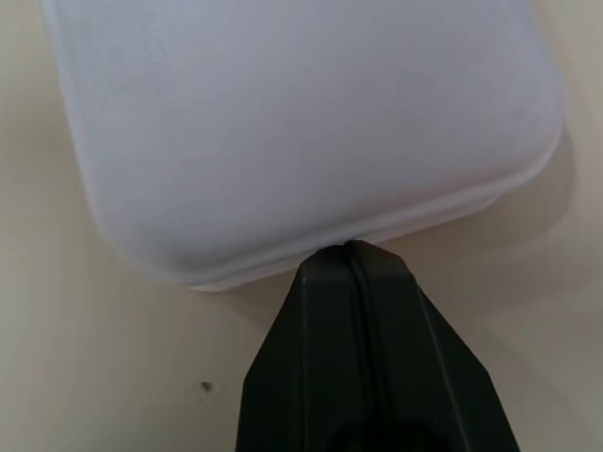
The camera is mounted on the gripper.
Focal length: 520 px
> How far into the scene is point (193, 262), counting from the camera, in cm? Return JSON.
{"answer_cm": 8.2}
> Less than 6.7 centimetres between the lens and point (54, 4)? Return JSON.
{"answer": false}
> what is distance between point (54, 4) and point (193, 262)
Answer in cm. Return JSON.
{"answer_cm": 5.2}
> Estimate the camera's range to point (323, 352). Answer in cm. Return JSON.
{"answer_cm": 6.4}
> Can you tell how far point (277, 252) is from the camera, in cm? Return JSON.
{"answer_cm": 8.3}
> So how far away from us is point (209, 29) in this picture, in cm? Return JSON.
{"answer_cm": 8.6}
